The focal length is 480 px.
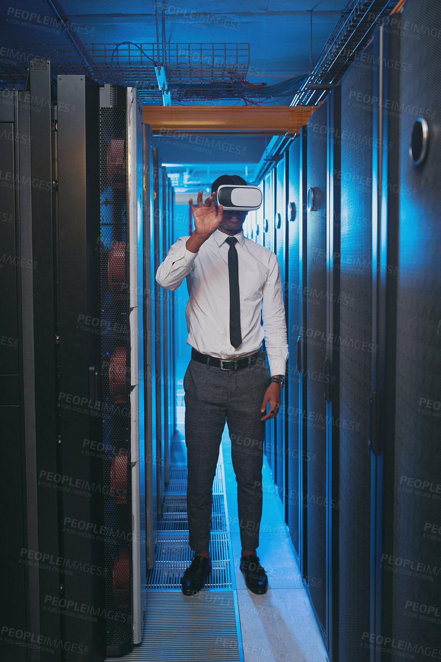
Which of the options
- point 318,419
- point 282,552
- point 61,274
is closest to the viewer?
point 61,274

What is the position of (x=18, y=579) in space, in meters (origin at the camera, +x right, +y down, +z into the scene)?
(-0.75, 0.93, 1.80)

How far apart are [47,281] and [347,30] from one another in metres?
1.62

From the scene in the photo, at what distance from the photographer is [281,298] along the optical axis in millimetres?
2465

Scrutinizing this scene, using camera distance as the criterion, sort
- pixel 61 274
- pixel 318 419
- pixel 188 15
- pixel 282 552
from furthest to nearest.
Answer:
1. pixel 188 15
2. pixel 282 552
3. pixel 318 419
4. pixel 61 274

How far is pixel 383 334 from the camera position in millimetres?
1286

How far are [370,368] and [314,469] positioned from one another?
36.6 inches

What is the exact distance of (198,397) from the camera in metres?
2.32

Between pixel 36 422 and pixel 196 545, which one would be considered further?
pixel 196 545

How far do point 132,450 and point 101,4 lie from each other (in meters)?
2.95

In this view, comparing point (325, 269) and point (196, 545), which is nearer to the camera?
point (325, 269)

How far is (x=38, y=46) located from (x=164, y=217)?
168 centimetres

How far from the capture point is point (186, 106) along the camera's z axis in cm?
263

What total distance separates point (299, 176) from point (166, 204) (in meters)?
1.54

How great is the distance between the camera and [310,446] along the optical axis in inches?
87.9

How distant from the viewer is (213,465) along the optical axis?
2398 millimetres

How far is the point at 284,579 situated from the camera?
2436 mm

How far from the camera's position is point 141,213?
204 centimetres

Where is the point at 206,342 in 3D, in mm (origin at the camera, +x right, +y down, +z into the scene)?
(-64, 56, 2289)

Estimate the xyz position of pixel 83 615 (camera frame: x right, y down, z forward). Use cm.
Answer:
(-52, 107, 181)

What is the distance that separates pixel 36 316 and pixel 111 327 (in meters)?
0.28

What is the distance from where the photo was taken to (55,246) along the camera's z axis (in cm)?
175

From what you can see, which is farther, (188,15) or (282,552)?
(188,15)
